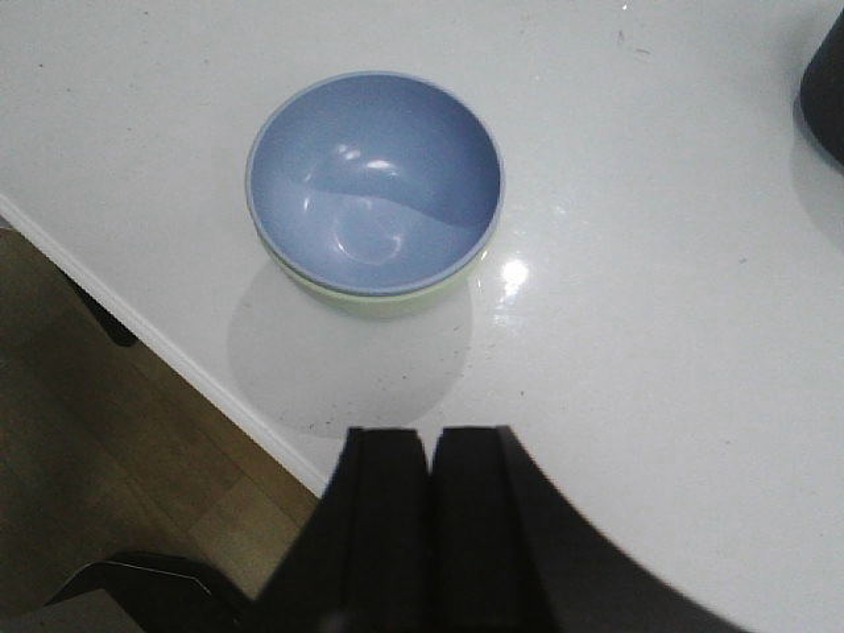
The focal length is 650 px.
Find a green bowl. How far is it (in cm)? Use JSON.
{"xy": [363, 303], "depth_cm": 32.6}
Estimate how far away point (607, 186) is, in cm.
43.5
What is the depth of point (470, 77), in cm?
48.4
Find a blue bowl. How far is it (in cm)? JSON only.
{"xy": [373, 177], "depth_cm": 40.1}
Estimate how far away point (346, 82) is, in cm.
36.1
